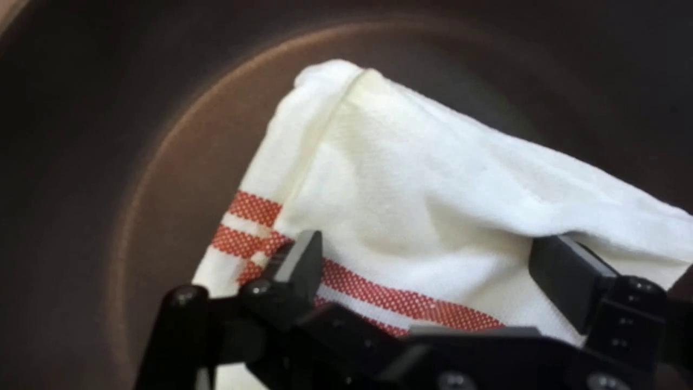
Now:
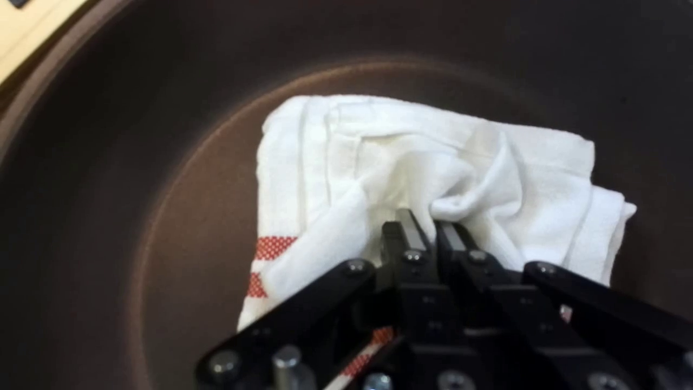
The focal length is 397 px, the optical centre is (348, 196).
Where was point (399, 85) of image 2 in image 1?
[445, 54]
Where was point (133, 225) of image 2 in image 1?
[127, 159]
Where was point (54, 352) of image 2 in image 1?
[20, 288]
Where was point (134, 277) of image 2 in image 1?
[120, 217]
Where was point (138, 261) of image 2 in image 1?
[127, 200]
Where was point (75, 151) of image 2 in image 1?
[73, 62]
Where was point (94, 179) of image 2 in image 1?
[90, 99]
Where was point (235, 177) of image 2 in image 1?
[250, 125]
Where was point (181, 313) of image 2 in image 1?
[168, 264]
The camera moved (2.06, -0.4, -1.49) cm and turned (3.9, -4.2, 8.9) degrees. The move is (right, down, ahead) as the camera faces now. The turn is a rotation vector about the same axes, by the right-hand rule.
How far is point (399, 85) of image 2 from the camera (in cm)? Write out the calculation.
In image 1: (445, 54)
Lens distortion: small
Without the rotation = (445, 54) rotated by (-3.9, 4.2, -8.9) degrees = (453, 66)
Parallax in x = 453 - 399 = 54 px
Pixels from centre = 453 - 348 = 105 px
Depth = (focal length · move right - pixels from centre · move ahead) / parallax = (397 · 2.06 - 105 · (-1.49)) / 54 = (817.82 - (-156.45)) / 54 = 974.27 / 54 = 18.0 cm
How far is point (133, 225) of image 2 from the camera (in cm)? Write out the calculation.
In image 1: (127, 159)
Lens distortion: small
Without the rotation = (127, 159) rotated by (-3.9, 4.2, -8.9) degrees = (163, 218)
Parallax in x = 163 - 133 = 30 px
Pixels from centre = 163 - 348 = -185 px
Depth = (focal length · move right - pixels from centre · move ahead) / parallax = (397 · 2.06 - (-185) · (-1.49)) / 30 = (817.82 - 275.65) / 30 = 542.17 / 30 = 18.1 cm
